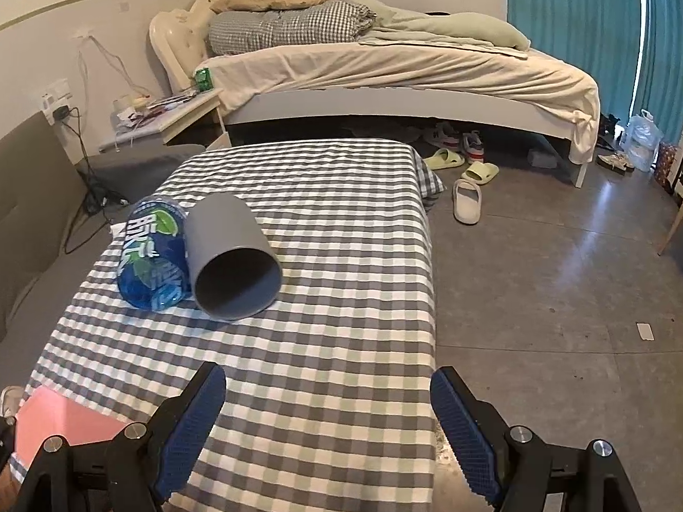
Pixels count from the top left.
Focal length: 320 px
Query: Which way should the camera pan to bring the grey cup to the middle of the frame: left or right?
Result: left
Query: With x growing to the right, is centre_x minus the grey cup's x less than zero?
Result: no
